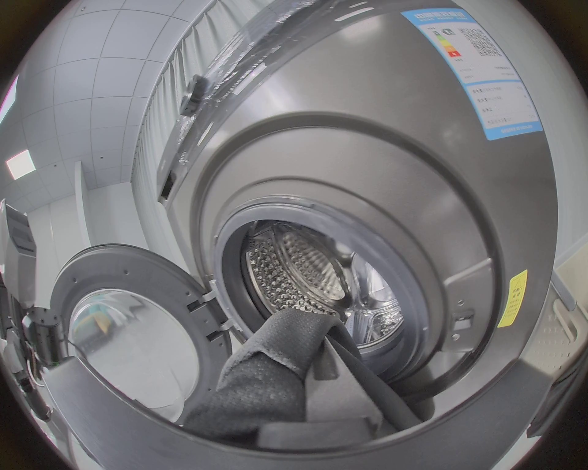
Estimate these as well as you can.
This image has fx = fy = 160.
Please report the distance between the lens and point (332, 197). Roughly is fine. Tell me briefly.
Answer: 13 centimetres from the camera.
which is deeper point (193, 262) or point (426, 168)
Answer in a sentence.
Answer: Point (193, 262) is more distant.
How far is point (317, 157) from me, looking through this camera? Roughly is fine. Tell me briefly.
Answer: Looks like 12 centimetres.
